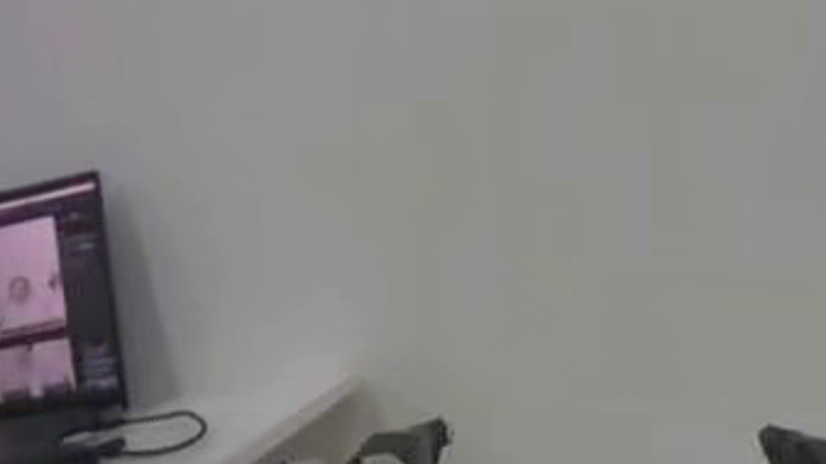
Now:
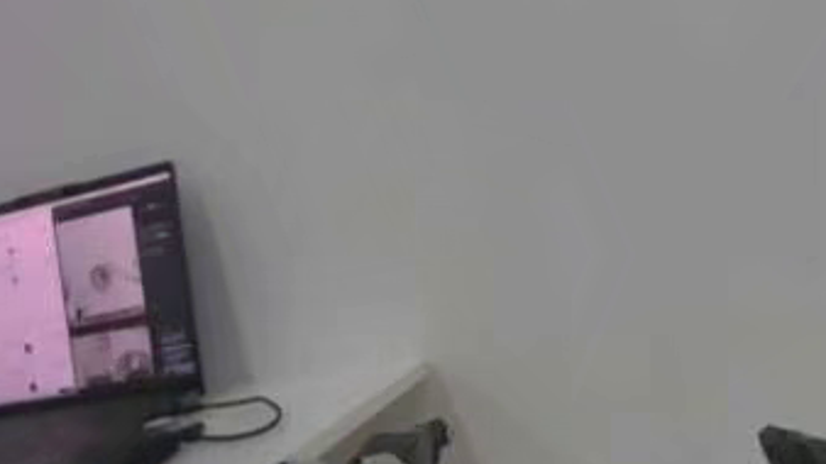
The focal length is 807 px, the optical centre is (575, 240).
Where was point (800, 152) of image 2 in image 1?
[725, 169]
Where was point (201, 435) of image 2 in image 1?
[121, 451]
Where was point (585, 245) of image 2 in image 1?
[516, 258]
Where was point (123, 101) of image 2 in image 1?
[47, 108]
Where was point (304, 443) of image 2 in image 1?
[227, 457]
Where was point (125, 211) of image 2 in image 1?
[47, 221]
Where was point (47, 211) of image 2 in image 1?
out of view
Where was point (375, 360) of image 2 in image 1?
[305, 373]
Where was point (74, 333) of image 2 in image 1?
out of view
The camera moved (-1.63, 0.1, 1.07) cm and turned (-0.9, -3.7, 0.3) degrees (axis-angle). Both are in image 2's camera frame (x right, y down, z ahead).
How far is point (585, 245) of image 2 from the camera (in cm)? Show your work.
Same point in image 1: (516, 258)
Lens distortion: small
Without the rotation = (516, 258) rotated by (0.9, 3.7, -0.3) degrees = (568, 245)
Shift in x = 568 - 585 = -17 px
Pixels from centre = 568 - 575 = -7 px
Depth = (focal length · move right - pixels from centre · move ahead) / shift = (807 · (-1.63) - (-7) · 1.07) / (-17) = (-1315.41 - (-7.49)) / (-17) = -1307.92 / (-17) = 76.9 cm
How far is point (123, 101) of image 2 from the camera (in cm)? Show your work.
Same point in image 1: (47, 108)
Lens distortion: small
Without the rotation = (47, 108) rotated by (0.9, 3.7, -0.3) degrees = (117, 103)
Shift in x = 117 - 123 = -6 px, too small to triangulate
Depth ≈ 92.3 cm
